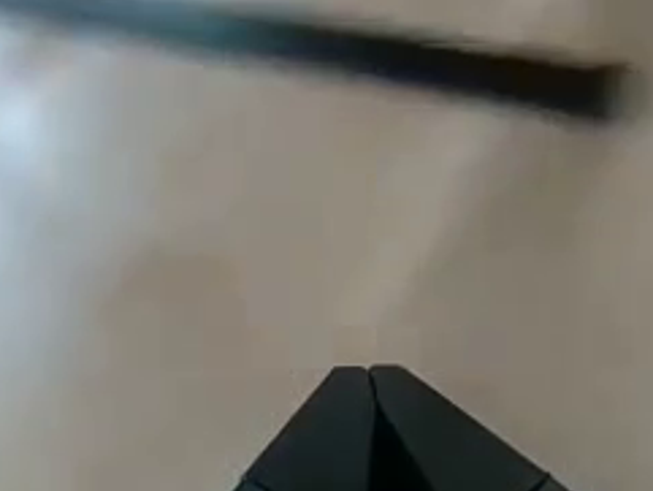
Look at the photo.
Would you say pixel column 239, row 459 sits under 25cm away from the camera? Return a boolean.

True

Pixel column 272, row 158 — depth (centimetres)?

14.1

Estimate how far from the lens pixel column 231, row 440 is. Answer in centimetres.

11.4

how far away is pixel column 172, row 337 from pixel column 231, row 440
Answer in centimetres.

1.9

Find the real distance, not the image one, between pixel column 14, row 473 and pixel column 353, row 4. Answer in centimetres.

9.8

